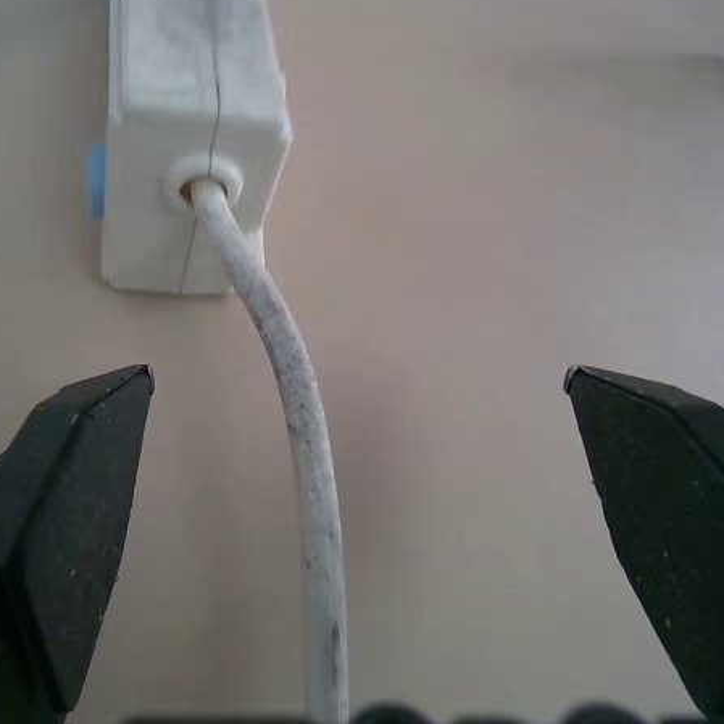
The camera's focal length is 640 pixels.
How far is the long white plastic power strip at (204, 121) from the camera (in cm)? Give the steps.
Real size ≈ 3.4 cm
Edge pixels: (109, 118), (289, 125)
Apparent size = √((289 − 109)² + (125 − 118)²) = 180 px
Distance from the camera = focal length × real size / apparent size = 640 × 3.4 / 180 = 12.1 cm
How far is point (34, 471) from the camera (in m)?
0.067
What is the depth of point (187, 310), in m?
0.159
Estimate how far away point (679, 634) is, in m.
0.074
